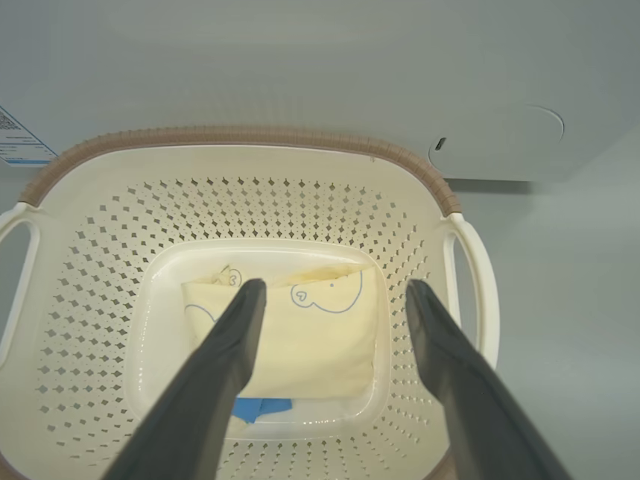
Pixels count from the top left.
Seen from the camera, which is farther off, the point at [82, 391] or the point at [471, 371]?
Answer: point at [82, 391]
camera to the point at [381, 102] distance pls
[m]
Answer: 0.271
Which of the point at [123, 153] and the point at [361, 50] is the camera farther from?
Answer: point at [123, 153]
